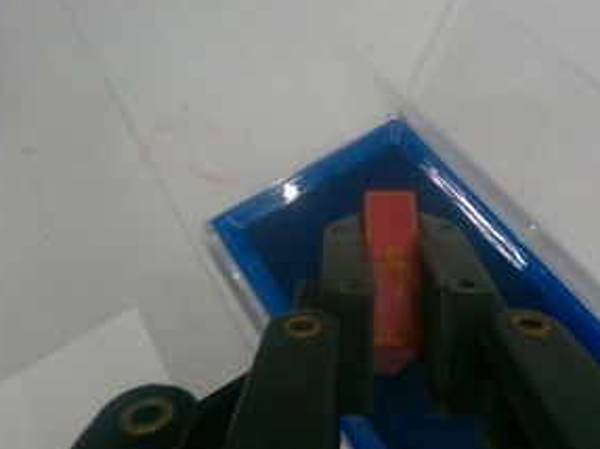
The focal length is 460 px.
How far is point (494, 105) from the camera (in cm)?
20.3
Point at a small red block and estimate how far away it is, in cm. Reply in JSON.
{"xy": [393, 278], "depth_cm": 9.3}
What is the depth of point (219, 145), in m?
0.194
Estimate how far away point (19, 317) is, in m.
0.159
